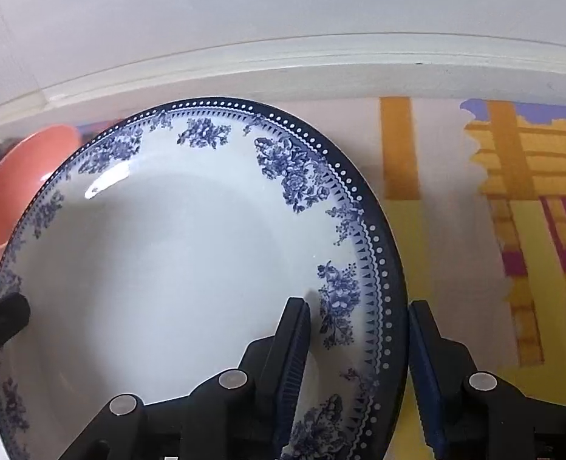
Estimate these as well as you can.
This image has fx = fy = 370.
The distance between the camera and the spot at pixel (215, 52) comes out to 0.281 m.
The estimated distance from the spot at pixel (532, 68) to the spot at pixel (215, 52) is 0.260 m.
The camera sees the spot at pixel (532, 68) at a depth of 0.228 m.
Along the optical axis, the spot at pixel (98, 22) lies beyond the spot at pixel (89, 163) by 0.075 m.
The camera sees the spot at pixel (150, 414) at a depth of 0.073 m.
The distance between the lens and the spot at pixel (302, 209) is 0.144 m.
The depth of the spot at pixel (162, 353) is 0.146 m.
